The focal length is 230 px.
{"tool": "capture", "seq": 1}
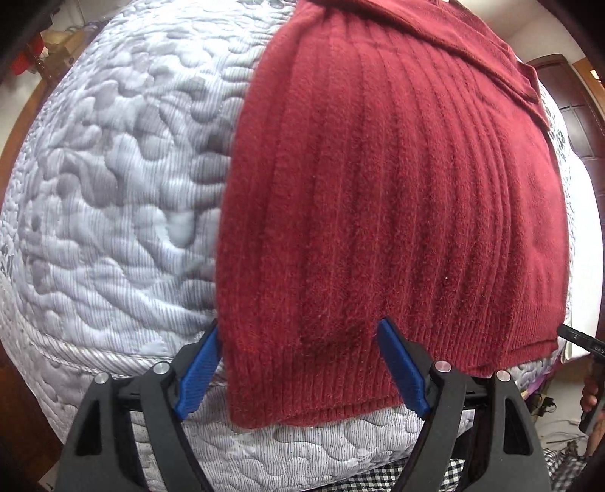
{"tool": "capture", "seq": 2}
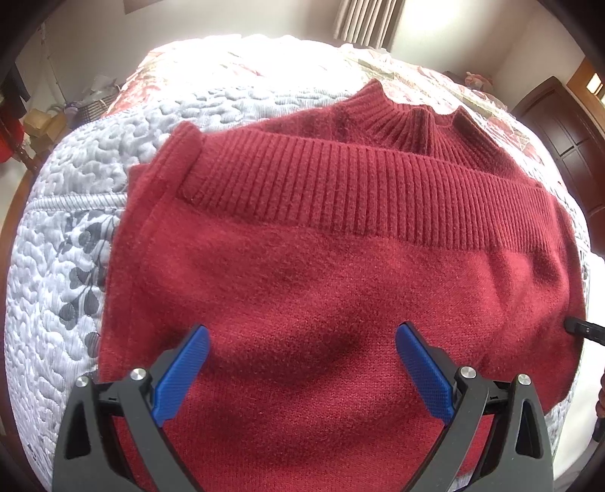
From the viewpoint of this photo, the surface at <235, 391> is one hundred twelve millimetres away.
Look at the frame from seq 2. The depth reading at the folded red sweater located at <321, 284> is one hundred thirty-three millimetres.
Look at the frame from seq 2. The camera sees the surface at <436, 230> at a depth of one hundred forty millimetres.
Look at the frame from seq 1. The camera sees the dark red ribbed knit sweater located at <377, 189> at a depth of one hundred eight millimetres.
